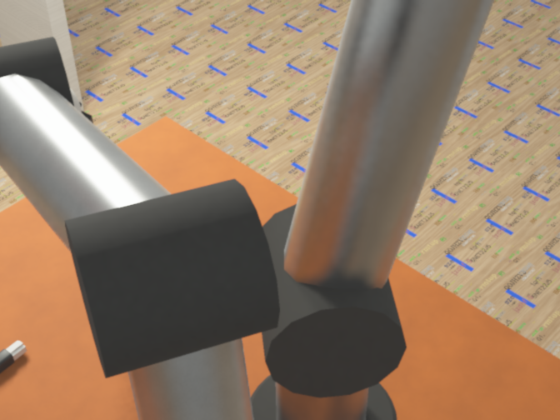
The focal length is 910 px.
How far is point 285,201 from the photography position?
1012 millimetres

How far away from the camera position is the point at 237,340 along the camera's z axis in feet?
1.397

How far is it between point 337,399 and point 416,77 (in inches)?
11.39

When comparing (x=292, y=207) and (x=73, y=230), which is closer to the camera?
(x=73, y=230)

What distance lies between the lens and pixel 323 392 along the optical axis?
25.56 inches

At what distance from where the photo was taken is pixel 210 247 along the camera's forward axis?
1.270 ft

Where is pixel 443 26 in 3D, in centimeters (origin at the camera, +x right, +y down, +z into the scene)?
(8.5, -9.6, 47.3)

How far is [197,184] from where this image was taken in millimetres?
1035

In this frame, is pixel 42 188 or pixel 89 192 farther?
pixel 42 188

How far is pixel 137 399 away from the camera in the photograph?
0.433 m

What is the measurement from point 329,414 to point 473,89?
2122 mm

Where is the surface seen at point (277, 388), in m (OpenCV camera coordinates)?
(-0.002, 0.141, 0.718)

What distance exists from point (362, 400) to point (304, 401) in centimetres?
5.2

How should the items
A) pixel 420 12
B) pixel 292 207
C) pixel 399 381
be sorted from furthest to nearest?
pixel 399 381 > pixel 292 207 > pixel 420 12

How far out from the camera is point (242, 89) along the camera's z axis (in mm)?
2695

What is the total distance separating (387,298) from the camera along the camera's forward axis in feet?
2.032

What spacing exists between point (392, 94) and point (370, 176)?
5.8cm

